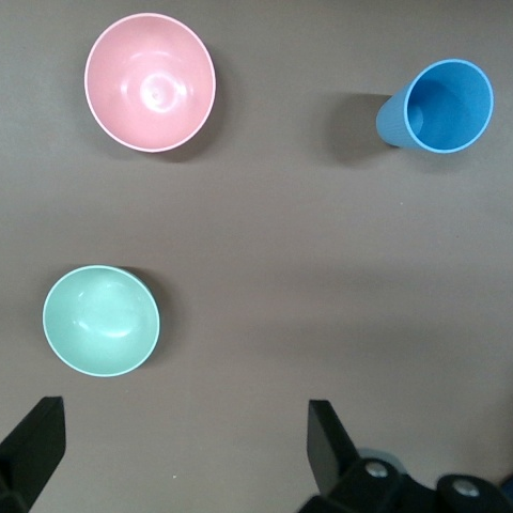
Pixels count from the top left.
Input: Find the depth of the blue bowl at (102, 317). I need it in m. Roughly is fine. Just the number.
Output: 0.52
Input: Does a 0.23 meters opening suffice to grasp the blue bowl at (102, 317) across its width? Write 1 for yes and 0 for no.
Output: 1
